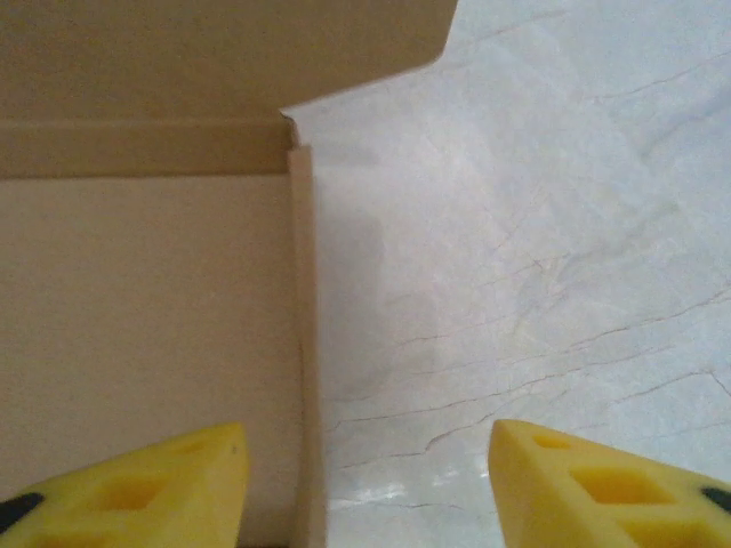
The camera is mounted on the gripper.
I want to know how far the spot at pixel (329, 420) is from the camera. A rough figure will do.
Its depth is about 17 centimetres.
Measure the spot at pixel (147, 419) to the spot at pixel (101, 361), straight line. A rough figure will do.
About 3 centimetres apart.
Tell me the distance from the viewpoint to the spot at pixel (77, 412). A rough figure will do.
The spot at pixel (77, 412) sits about 16 centimetres away.
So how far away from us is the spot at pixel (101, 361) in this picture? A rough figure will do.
Depth: 16 centimetres.
